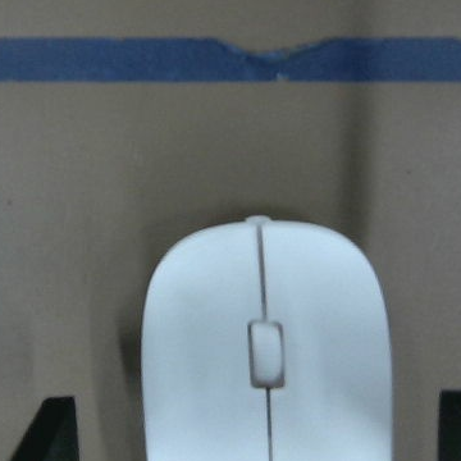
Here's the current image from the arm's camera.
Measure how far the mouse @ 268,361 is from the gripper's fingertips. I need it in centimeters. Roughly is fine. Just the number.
3
